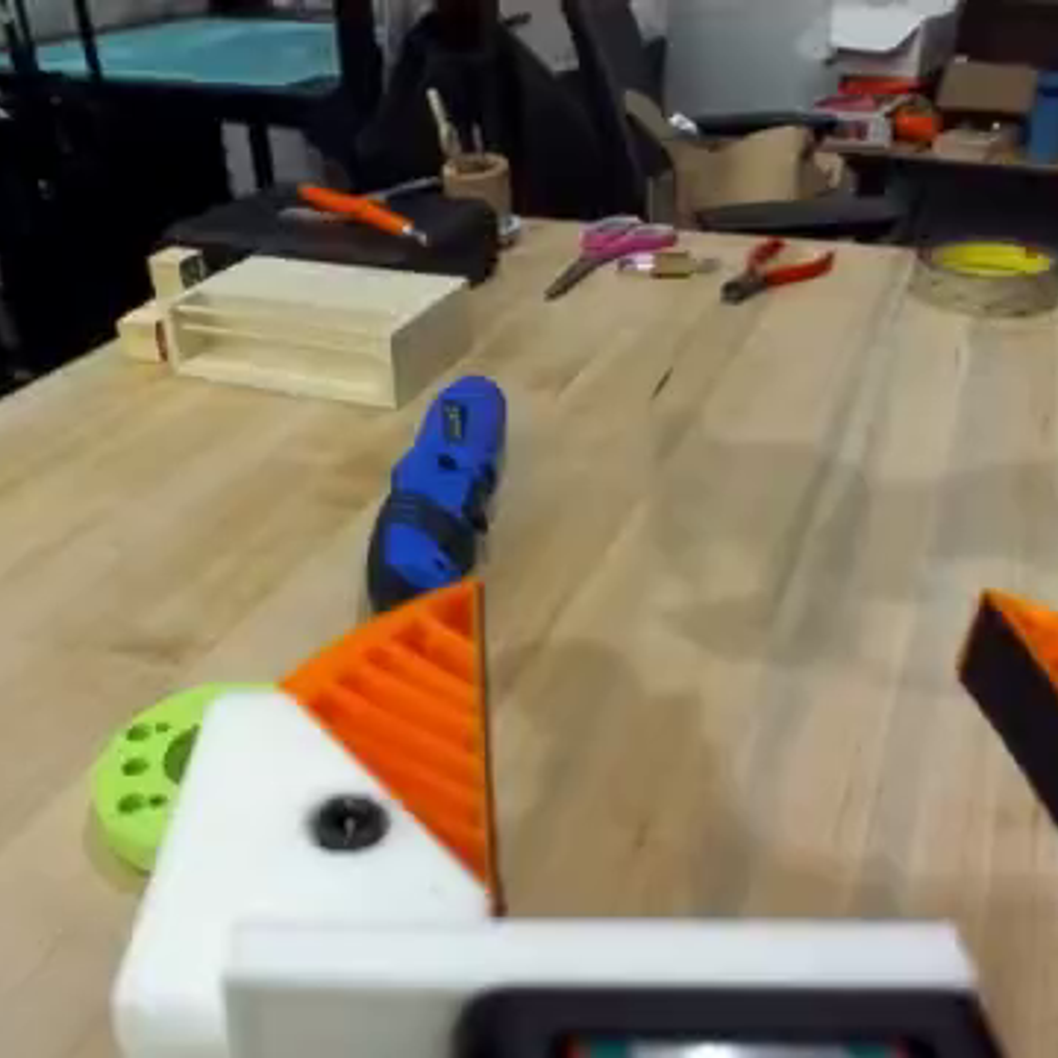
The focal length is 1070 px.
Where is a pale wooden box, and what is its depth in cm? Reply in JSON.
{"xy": [304, 324], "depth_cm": 71.4}
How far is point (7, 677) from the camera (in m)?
0.475
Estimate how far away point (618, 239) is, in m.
0.940
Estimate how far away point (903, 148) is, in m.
1.866
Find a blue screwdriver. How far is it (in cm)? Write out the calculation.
Position in the image: (436, 483)
Edge pixels: (389, 481), (488, 511)
Span in the image = √((488 - 389)² + (511 - 481)²) = 103 px
Real span ≈ 5.1 cm
Depth = focal length × real span / span in the image = 1070 × 5.1 / 103 = 53.0 cm
